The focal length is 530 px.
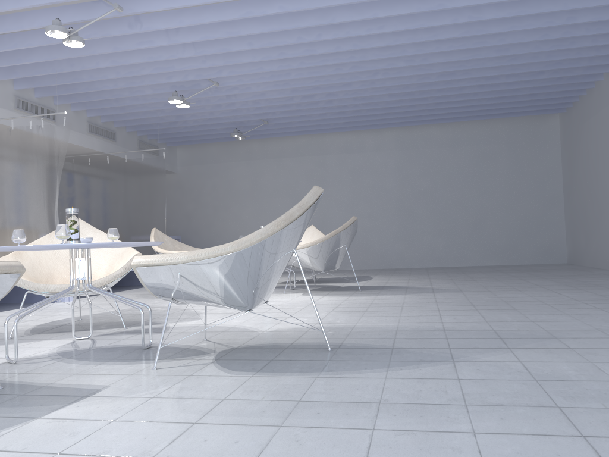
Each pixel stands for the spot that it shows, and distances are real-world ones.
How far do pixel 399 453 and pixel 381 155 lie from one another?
8.64 meters

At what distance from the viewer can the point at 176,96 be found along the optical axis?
6.16 meters

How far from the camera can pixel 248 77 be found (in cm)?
634

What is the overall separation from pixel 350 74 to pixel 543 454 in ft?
18.9

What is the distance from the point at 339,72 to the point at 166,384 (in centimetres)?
489

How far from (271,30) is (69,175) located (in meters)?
4.66

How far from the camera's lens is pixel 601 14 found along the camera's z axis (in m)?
4.88

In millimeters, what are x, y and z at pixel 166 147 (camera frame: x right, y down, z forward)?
(-2608, -1538, 9989)

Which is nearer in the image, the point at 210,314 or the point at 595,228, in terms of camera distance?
the point at 210,314

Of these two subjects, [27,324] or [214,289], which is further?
[27,324]

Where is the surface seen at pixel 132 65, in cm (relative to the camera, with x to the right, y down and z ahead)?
(-192, -182, 589)

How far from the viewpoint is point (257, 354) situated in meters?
2.38

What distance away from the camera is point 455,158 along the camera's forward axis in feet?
30.5

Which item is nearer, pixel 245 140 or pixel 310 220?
pixel 310 220

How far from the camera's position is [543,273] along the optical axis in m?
6.73

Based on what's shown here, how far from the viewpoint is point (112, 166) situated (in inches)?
309

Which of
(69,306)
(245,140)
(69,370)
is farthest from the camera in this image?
(245,140)

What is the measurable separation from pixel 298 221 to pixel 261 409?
35.5 inches

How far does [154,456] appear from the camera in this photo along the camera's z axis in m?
1.25

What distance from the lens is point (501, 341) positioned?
2449 mm

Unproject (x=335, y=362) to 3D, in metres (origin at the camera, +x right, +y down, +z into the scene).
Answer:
(0.13, 0.55, 2.16)

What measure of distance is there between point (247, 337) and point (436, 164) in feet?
23.7

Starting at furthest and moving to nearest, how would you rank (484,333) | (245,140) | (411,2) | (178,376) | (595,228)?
(245,140) → (595,228) → (411,2) → (484,333) → (178,376)
